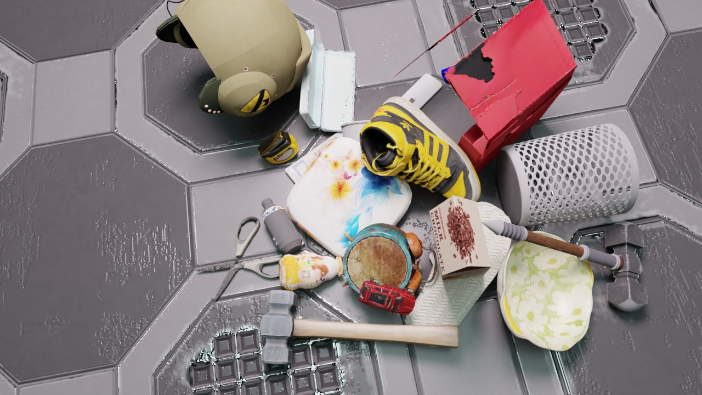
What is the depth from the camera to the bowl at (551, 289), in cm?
82.3
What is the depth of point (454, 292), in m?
0.84
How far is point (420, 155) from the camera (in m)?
0.81
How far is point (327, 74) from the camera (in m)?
0.96
